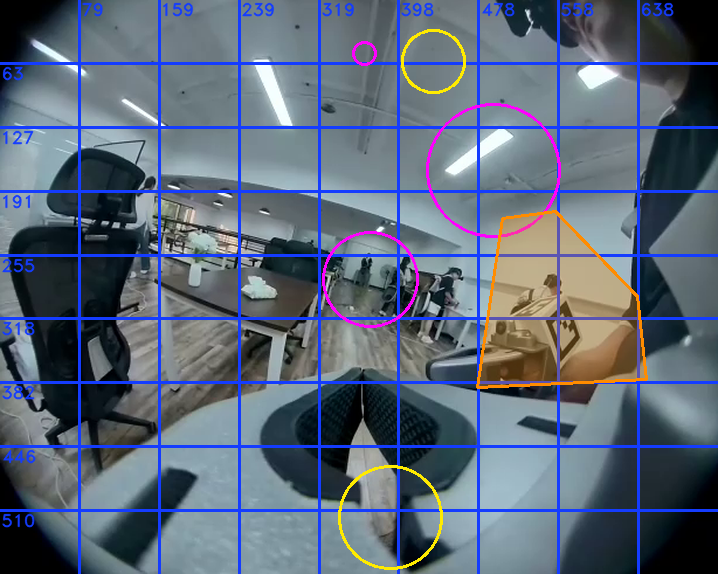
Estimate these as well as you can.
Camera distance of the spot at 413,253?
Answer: 5.52 m
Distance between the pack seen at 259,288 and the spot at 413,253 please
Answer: 5.28 m
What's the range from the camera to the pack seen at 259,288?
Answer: 0.92 m
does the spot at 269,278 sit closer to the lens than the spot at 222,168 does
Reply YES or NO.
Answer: YES
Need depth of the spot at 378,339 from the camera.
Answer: 2.81 m
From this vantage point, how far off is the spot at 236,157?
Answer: 2.94 m
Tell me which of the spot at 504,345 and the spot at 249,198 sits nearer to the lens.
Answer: the spot at 504,345
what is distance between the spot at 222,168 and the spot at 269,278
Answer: 3.80 m
